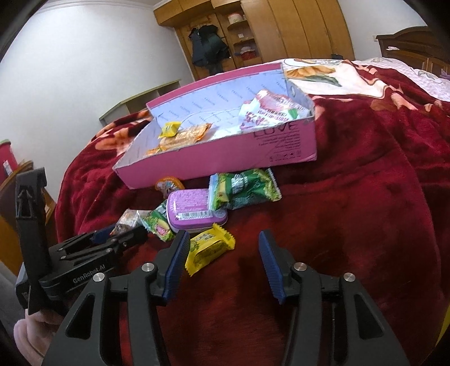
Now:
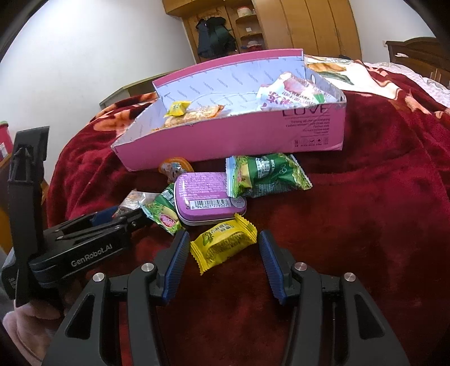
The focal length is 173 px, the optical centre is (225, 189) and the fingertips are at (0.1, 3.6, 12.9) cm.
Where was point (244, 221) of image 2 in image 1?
[222, 230]
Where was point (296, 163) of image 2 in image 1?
[270, 177]
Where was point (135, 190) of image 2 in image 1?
[130, 208]
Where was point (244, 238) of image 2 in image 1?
[224, 245]
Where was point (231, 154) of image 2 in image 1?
[215, 172]
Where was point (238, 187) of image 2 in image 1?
[217, 201]
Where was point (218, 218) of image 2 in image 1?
[202, 227]
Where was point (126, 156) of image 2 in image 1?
[126, 177]
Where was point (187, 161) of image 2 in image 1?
[178, 179]
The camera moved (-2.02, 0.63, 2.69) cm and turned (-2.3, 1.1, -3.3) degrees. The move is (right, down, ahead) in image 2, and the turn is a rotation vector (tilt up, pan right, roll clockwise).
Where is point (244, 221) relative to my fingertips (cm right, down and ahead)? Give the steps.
Match in image 1: (222, 230)
Lens distortion: small
Without the rotation = (222, 230) rotated by (2.3, -1.1, 3.3) degrees = (217, 222)
Parallax in x = 217 − 244 = -27 px
Pixels from centre = 217 − 225 = -8 px
Depth = (focal length × move right − pixels from centre × move ahead) ÷ parallax = (173 × (-2.02) − (-8) × 2.69) ÷ (-27) = (-349.46 − (-21.52)) ÷ (-27) = -327.94 ÷ (-27) = 12.1 cm
Right of the camera = (x − centre x) × depth ÷ focal length = (244 − 225) × 12.1 ÷ 173 = 1.3 cm
Down from the camera = (y − centre y) × depth ÷ focal length = (221 − 189) × 12.1 ÷ 173 = 2.2 cm
Offset = (right, down, depth) − fingertips = (1.3, 2.2, 12.1) − (0.1, 3.6, 12.9) = (1.2, -1.4, -0.8) cm
Between the fingers? maybe
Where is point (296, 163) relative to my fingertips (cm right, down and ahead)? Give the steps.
Match in image 1: (270, 177)
Lens distortion: too large to triangulate
Estimated depth ≈ 13.4 cm
Right of the camera ≈ 5.8 cm
Down from the camera ≈ -2.1 cm
Offset = (right, down, depth) − fingertips = (5.8, -2.1, 13.4) − (0.1, 3.6, 12.9) = (5.7, -5.7, 0.5) cm
Between the fingers? no
